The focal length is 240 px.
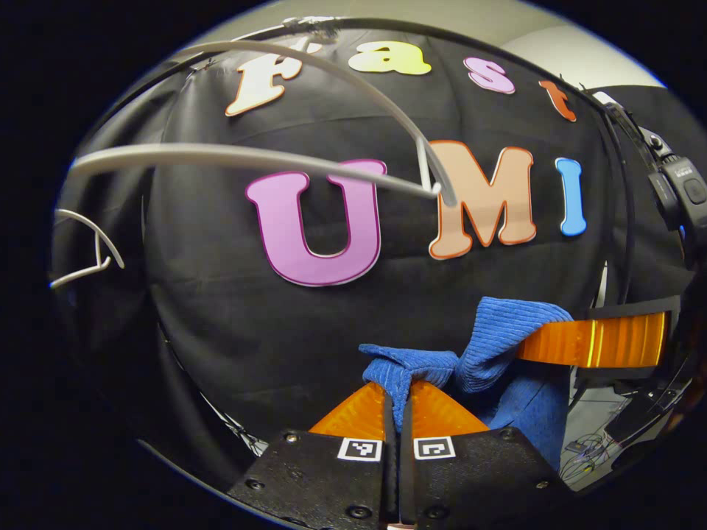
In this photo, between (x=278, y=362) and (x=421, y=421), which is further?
(x=278, y=362)

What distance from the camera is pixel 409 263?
0.508m

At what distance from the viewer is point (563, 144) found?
0.429m

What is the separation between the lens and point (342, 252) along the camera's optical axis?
505mm

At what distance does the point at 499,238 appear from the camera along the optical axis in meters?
0.490

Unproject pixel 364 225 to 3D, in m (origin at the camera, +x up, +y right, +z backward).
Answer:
(0.095, 0.021, -0.495)

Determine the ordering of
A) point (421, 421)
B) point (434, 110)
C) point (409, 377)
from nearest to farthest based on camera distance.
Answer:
1. point (421, 421)
2. point (409, 377)
3. point (434, 110)

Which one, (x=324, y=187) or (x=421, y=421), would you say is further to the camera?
(x=324, y=187)

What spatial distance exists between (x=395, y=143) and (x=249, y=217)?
37.0 centimetres

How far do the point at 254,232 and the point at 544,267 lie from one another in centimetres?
75.5

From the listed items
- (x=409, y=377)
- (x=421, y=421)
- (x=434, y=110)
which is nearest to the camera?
(x=421, y=421)

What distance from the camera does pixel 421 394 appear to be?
0.104 metres

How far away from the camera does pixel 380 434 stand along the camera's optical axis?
7.0cm

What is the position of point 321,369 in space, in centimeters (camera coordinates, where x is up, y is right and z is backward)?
(-28.7, -8.8, -52.0)

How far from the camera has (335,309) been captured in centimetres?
51.5

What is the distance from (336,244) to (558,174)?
677 mm

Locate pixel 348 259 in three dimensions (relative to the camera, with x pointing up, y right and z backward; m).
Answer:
(0.013, -0.011, -0.507)

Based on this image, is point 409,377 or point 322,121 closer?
point 409,377

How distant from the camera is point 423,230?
494mm

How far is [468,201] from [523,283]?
29.5cm

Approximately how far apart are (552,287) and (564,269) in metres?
0.080

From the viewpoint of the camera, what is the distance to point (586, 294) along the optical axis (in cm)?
49.6

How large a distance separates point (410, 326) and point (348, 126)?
539mm
